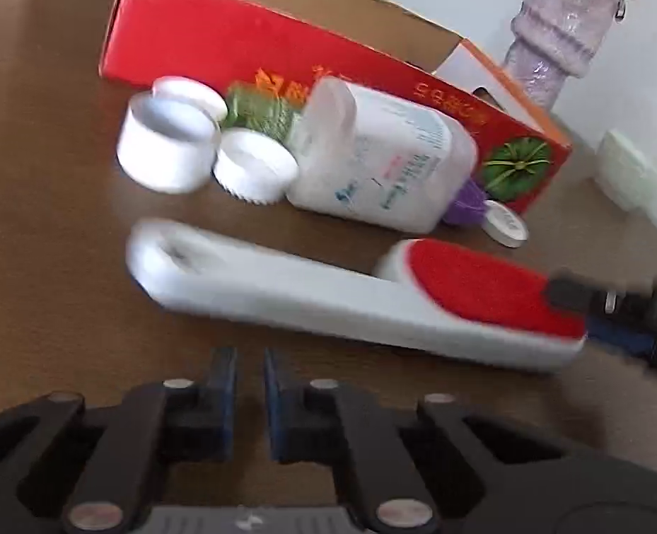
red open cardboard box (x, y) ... (256, 42)
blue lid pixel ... not visible
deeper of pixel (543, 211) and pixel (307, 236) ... pixel (543, 211)
